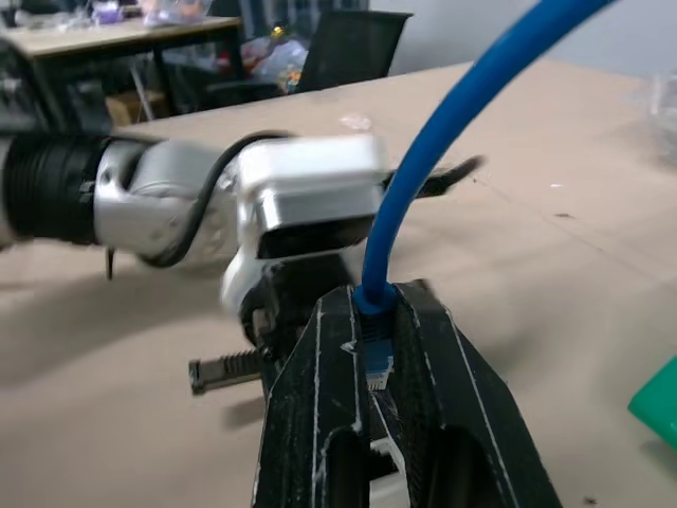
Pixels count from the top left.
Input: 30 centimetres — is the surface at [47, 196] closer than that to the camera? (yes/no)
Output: yes
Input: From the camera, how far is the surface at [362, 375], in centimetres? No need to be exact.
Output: roughly 7 centimetres
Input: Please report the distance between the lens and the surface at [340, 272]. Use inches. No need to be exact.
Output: roughly 6 inches
